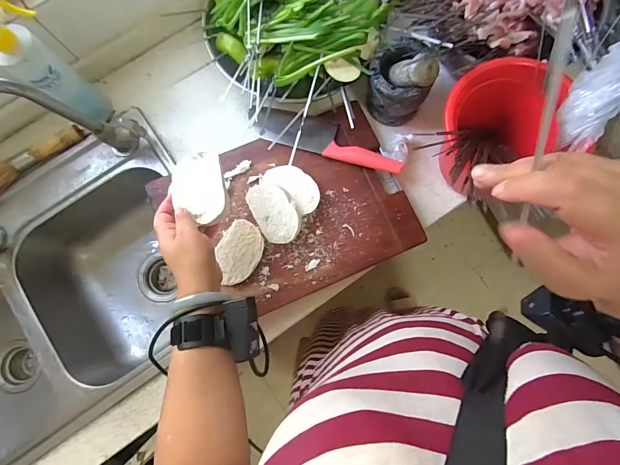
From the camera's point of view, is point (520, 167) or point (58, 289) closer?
point (520, 167)

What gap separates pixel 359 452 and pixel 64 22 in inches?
32.21

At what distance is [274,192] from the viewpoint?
54.0 cm

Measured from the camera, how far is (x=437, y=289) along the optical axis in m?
1.307

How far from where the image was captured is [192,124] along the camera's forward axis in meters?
0.659

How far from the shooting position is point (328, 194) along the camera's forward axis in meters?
0.583

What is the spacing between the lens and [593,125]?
43.4 cm

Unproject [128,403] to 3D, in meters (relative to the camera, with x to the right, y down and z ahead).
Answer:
(-0.296, 0.280, 0.582)

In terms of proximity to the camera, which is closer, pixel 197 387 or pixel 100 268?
pixel 197 387

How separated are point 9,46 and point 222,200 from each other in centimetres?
35.1

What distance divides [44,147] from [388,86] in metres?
0.605

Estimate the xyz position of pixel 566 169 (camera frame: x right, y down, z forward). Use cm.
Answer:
(14.7, -3.6, 19.4)

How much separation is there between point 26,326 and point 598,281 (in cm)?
79.2

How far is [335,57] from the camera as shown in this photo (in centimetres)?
53.3

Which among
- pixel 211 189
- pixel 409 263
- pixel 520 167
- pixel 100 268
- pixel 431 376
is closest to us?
pixel 520 167

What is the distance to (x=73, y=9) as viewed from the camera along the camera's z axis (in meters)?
0.640

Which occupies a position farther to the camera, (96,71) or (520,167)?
(96,71)

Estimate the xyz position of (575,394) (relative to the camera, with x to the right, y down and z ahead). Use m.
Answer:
(0.197, 0.119, 0.251)

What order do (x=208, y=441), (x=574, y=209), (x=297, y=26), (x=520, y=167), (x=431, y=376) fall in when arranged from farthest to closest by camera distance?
(x=297, y=26), (x=208, y=441), (x=431, y=376), (x=520, y=167), (x=574, y=209)

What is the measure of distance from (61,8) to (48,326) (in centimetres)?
56.0

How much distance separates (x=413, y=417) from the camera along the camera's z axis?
10.80 inches

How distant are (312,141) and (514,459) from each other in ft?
1.675

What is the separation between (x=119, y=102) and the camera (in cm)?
67.1
